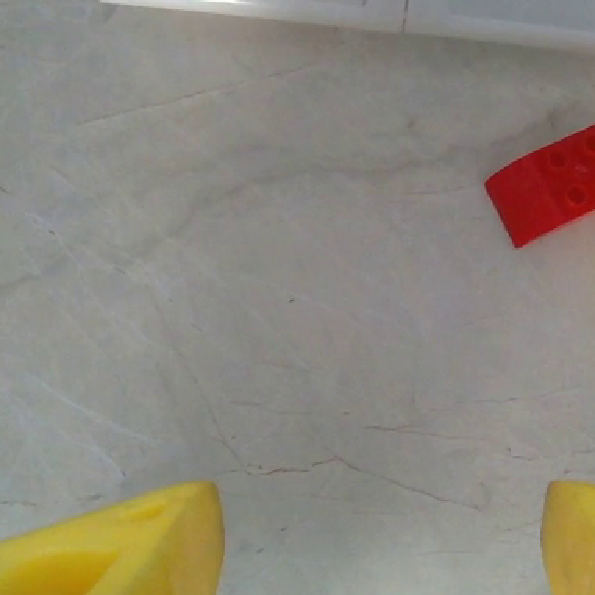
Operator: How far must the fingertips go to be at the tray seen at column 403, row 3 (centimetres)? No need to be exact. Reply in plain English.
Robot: The tray seen at column 403, row 3 sits 20 cm from the gripper's fingertips.
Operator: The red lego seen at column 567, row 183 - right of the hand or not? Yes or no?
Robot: yes
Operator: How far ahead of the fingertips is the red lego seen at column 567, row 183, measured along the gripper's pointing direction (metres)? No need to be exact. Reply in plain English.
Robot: Measured along the approach axis, the fingertips are short of the red lego seen at column 567, row 183 by 0.17 m.
